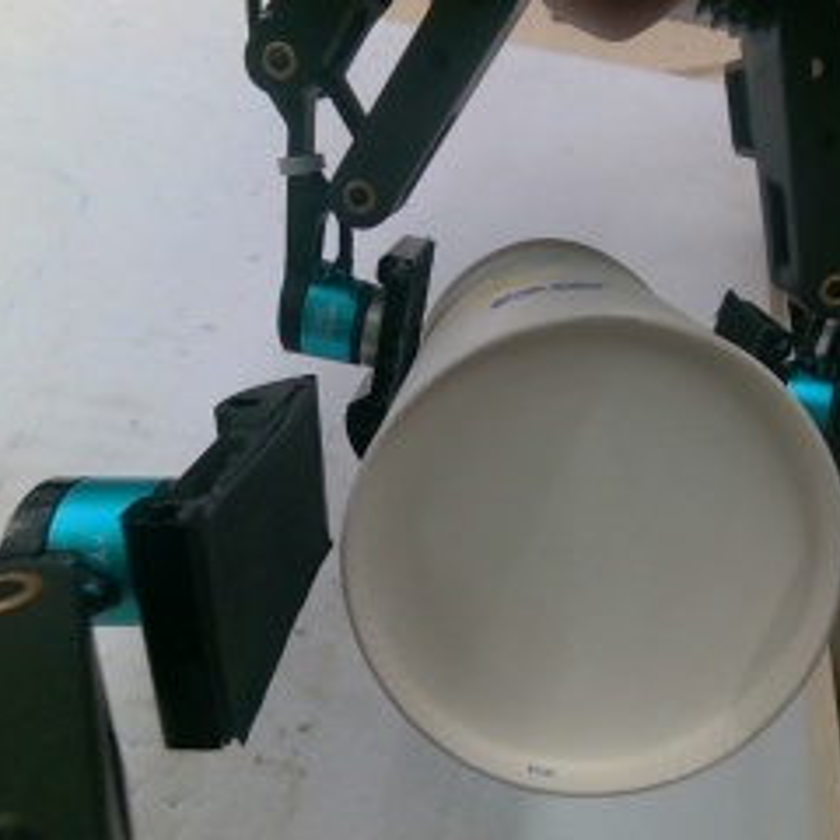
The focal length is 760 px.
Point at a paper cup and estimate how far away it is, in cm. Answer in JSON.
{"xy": [593, 547], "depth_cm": 7.7}
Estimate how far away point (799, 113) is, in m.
0.11
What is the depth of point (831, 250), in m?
0.12
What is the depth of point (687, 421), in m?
0.07
